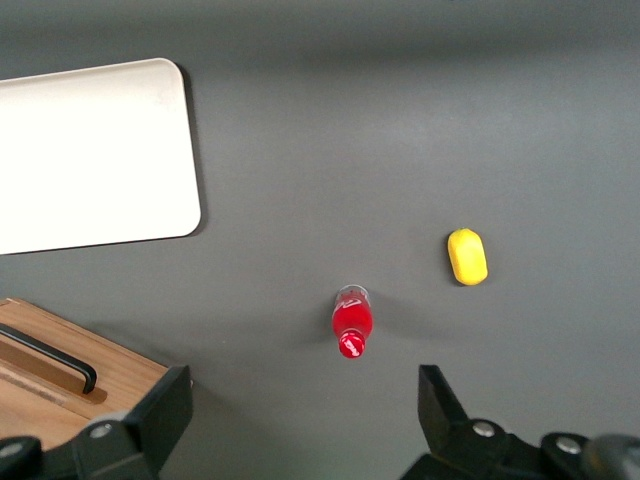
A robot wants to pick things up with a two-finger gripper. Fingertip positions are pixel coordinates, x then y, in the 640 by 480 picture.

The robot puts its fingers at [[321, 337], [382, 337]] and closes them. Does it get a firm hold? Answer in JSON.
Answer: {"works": true}

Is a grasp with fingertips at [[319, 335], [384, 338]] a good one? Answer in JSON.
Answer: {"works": true}

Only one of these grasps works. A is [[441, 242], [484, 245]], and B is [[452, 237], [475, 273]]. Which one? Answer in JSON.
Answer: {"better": "A", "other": "too_narrow"}

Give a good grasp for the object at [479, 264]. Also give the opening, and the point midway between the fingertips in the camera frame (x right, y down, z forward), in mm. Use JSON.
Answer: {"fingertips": [[443, 262], [484, 248]], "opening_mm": 64, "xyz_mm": [208, 23, 573]}

